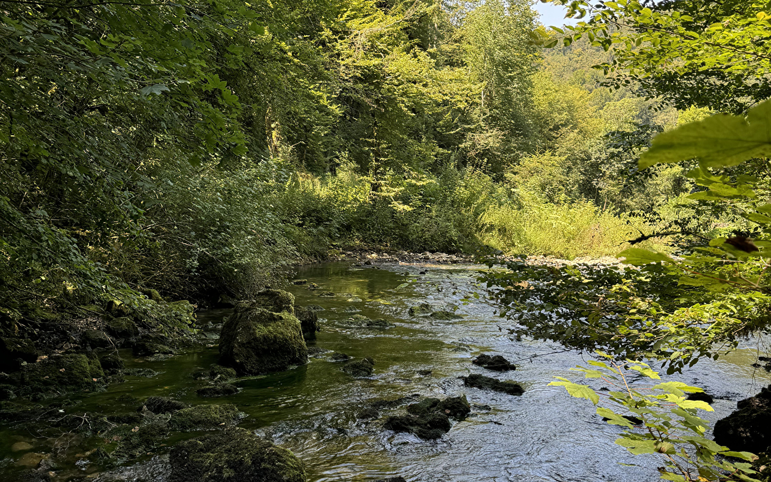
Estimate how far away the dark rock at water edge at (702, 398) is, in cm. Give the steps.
Edge pixels: (688, 394), (713, 399)
Actual size: about 32.8 cm
Size in pixels = sqrt((713 - 688)^2 + (399 - 394)^2) = 25 px
Focal length: about 480 px
Distance = focal length * actual size / size in pixels = 480 * 32.8 / 25 = 629.8 cm
